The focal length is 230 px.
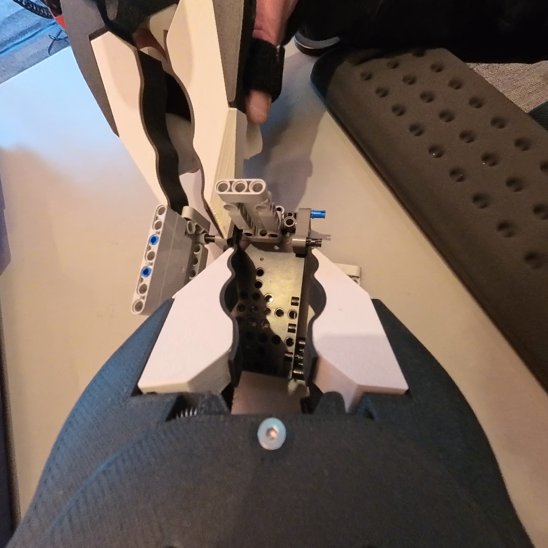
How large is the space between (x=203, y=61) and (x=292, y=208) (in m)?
0.104

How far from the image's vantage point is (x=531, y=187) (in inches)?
5.48

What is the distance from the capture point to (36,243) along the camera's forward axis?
217 mm

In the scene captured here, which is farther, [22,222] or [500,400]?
[22,222]

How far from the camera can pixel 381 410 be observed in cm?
5.7

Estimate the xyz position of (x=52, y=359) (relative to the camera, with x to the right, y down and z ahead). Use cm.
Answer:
(-17.6, 6.8, 18.3)

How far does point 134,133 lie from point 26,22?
117.28 inches

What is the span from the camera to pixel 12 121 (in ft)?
0.892

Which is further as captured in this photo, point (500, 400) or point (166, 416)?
point (500, 400)

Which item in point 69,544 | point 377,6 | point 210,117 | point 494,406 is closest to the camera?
point 69,544

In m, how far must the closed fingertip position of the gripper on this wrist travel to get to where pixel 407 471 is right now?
0.123

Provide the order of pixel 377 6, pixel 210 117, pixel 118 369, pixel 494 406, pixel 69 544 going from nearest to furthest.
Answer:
pixel 69 544, pixel 118 369, pixel 210 117, pixel 494 406, pixel 377 6

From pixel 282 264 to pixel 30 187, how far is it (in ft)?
0.948

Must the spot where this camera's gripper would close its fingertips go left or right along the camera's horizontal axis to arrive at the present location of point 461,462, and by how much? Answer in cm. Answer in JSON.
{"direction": "right", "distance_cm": 3.9}

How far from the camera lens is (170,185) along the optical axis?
0.428 ft

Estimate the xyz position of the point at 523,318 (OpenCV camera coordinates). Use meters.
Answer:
(0.139, 0.025, 0.128)

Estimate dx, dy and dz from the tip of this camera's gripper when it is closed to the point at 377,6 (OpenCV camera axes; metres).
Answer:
(0.070, -0.165, 0.004)

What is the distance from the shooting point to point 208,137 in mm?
109

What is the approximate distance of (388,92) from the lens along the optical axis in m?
0.174

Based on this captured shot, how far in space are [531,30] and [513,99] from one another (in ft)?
3.966

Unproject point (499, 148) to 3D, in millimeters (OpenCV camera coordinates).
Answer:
(146, -81, 149)

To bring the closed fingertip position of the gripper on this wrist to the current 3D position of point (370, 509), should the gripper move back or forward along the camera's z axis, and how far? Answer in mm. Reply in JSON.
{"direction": "back", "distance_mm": 112}

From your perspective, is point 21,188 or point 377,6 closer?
point 377,6

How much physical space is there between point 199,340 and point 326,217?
138mm

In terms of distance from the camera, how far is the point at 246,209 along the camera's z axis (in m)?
0.115

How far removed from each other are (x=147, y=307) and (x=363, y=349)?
0.091 m

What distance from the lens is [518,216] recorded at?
136 millimetres
